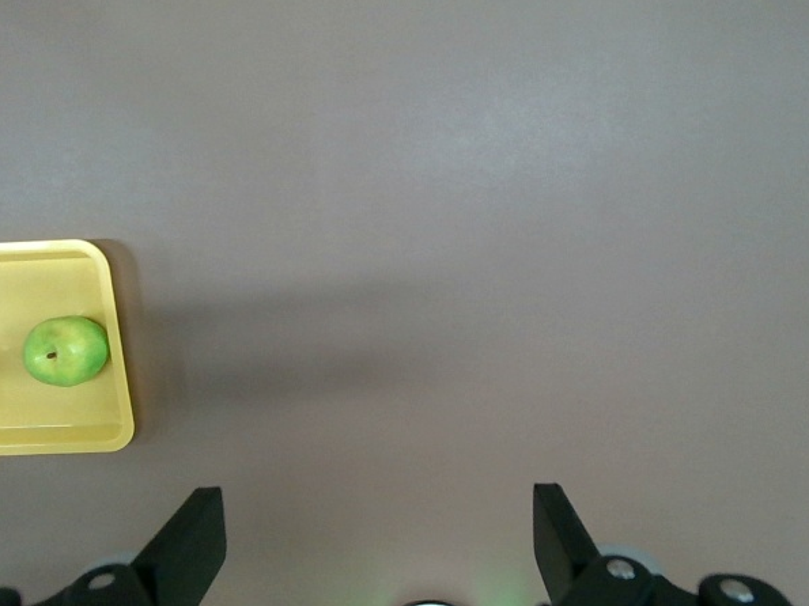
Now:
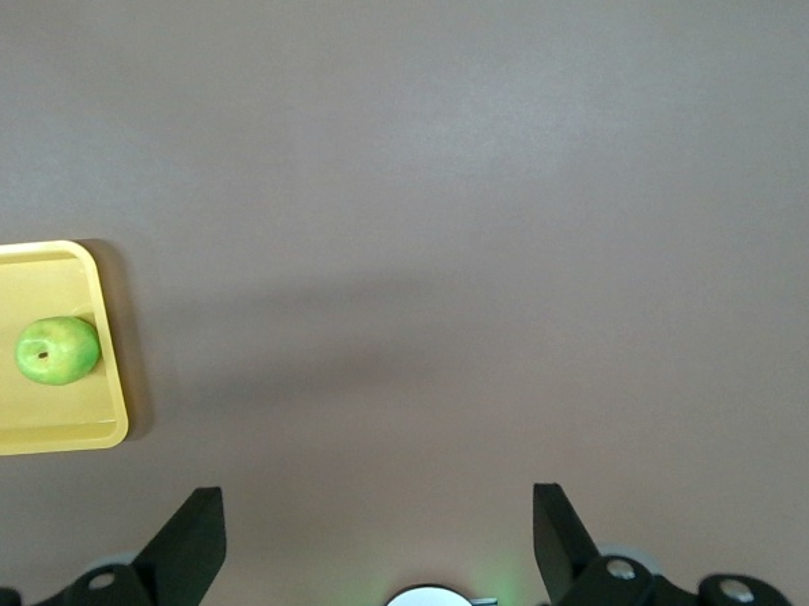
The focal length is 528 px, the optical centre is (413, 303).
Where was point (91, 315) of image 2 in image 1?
[102, 316]
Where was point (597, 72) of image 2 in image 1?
[623, 90]
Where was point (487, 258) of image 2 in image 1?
[505, 273]
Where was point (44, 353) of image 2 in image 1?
[52, 354]
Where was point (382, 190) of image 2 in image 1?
[402, 201]
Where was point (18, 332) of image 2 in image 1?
[27, 331]
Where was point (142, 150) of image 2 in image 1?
[160, 151]
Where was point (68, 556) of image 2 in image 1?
[67, 559]
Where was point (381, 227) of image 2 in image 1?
[399, 238]
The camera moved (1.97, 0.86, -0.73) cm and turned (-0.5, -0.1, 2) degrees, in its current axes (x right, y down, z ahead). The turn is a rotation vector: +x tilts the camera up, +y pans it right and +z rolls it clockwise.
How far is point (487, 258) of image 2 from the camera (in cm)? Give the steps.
Match in image 1: (505, 273)
Lens distortion: small
Without the rotation = (505, 273) rotated by (0.5, 0.1, -2) degrees = (505, 265)
Shift in x = 505 - 487 = 18 px
Pixels from centre = 505 - 413 = 92 px
Depth = (focal length * move right - pixels from centre * move ahead) / shift = (528 * 1.97 - 92 * (-0.73)) / 18 = (1040.16 - (-67.16)) / 18 = 1107.32 / 18 = 61.5 cm
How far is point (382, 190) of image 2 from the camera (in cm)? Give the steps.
Match in image 1: (402, 201)
Lens distortion: small
Without the rotation = (402, 201) rotated by (0.5, 0.1, -2) degrees = (399, 197)
Shift in x = 399 - 382 = 17 px
Pixels from centre = 399 - 413 = -14 px
Depth = (focal length * move right - pixels from centre * move ahead) / shift = (528 * 1.97 - (-14) * (-0.73)) / 17 = (1040.16 - 10.22) / 17 = 1029.94 / 17 = 60.6 cm
